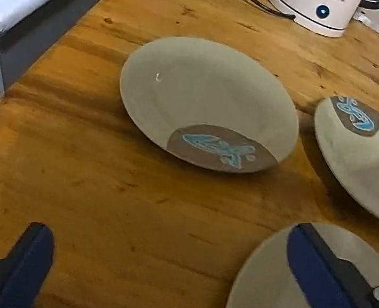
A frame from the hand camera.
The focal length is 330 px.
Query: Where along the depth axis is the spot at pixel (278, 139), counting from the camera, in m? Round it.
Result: The spot at pixel (278, 139) lies at roughly 0.25 m from the camera.
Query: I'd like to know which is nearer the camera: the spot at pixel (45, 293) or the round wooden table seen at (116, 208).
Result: For the spot at pixel (45, 293) versus the round wooden table seen at (116, 208), closer to the camera is the spot at pixel (45, 293).
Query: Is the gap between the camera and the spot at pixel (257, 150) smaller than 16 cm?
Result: nope
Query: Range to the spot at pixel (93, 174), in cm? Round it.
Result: The spot at pixel (93, 174) appears at a camera distance of 21 cm.
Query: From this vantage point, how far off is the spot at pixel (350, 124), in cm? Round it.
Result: The estimated depth of the spot at pixel (350, 124) from the camera is 31 cm.
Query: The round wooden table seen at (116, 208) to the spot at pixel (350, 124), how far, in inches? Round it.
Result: The real-world distance between the round wooden table seen at (116, 208) and the spot at pixel (350, 124) is approximately 10 in.
